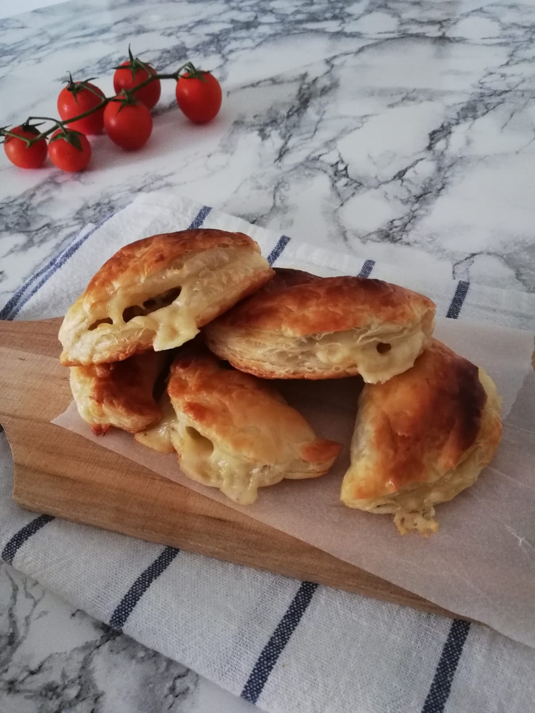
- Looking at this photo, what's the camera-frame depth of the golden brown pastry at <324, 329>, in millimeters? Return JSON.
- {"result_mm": 479}
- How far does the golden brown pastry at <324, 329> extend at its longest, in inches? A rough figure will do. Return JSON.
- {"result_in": 4}
